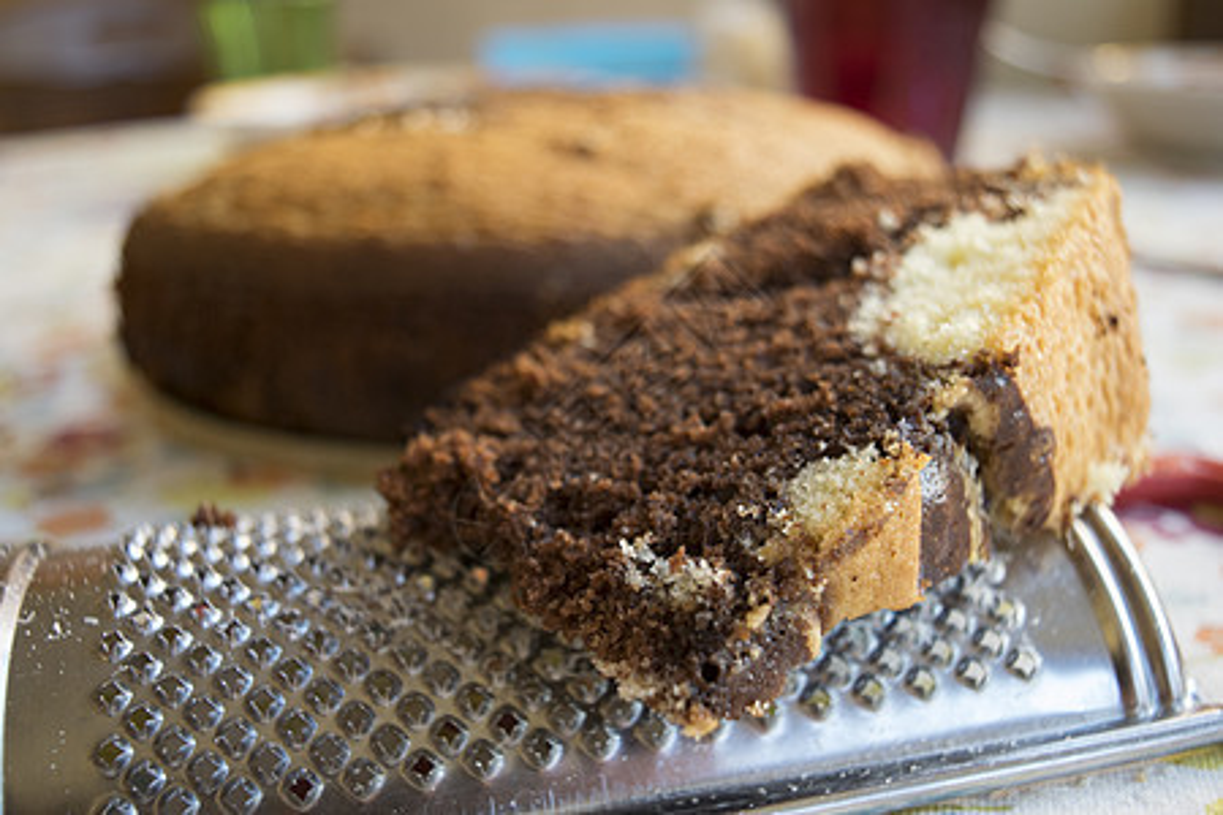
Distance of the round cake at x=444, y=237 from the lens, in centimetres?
45.7 centimetres

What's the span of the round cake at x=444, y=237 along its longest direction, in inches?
8.7 inches

